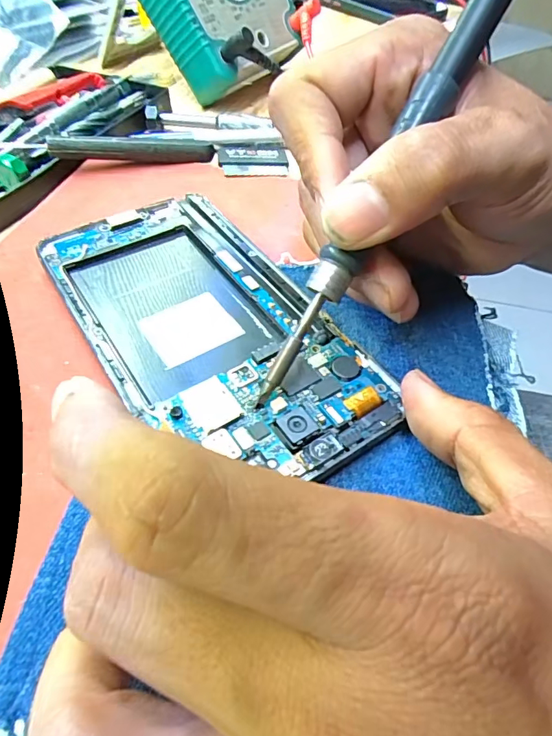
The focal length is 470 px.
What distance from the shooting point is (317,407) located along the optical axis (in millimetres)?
145

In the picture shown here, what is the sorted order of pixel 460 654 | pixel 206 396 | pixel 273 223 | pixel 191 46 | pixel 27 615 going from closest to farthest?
pixel 460 654, pixel 27 615, pixel 206 396, pixel 273 223, pixel 191 46

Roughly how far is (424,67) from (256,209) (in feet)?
0.345

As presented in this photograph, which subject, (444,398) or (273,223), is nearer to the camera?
(444,398)

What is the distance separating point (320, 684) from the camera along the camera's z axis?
0.064m

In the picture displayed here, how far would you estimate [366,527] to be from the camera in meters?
0.067

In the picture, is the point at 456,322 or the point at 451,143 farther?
the point at 456,322

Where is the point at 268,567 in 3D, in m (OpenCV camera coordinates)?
(-0.001, 0.027, 0.063)

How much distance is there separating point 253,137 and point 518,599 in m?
0.281

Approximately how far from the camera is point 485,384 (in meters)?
0.162

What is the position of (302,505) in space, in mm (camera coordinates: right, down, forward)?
(4, 20, 67)

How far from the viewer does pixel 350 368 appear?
0.157m

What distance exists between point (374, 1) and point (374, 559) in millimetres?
601

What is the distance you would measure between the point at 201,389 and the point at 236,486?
86 millimetres

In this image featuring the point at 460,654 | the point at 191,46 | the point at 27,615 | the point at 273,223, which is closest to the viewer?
the point at 460,654

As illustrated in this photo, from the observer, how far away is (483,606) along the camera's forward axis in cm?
6.4

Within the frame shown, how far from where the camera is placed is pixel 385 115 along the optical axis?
151 millimetres

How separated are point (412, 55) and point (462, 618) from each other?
0.496 ft

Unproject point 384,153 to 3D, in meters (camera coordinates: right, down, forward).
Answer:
(0.029, -0.056, 0.123)

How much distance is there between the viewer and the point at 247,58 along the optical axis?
0.294 m

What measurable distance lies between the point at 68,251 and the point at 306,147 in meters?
0.112

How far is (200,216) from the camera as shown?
0.701 feet

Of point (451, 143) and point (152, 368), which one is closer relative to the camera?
point (451, 143)
